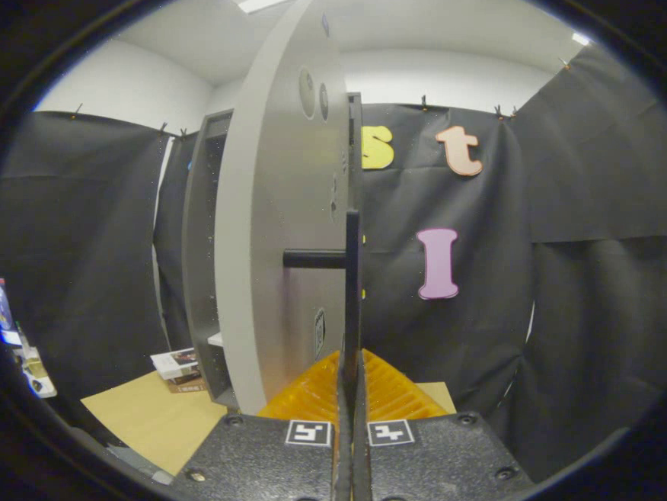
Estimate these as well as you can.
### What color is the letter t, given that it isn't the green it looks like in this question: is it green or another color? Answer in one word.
Orange

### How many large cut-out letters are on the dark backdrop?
Three letters

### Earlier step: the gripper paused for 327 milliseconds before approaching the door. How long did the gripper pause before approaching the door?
It paused for 327 milliseconds.

### How far is the point at column 543, row 246 from me, looking through this camera (centimeters)? Reply in plain English.
Roughly 72.0 centimetres from the viewpoint.

### Which is the more faraway one, the point at column 534, row 314 or the point at column 349, row 103? Reply in plain English.
The point at column 534, row 314, it's more distant.

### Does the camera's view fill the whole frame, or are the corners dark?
The corners are dark, as in a round wide-angle lens view.

### Work out whether the point at column 375, row 184 or the spot at column 178, row 367 is the more distant one. Reply in plain English.
The point at column 375, row 184 lies farther out.

### Compute the depth of the point at column 473, row 290 in camera coordinates. Answer in centimeters. Reply in plain English.
Close to 87.3 centimetres.

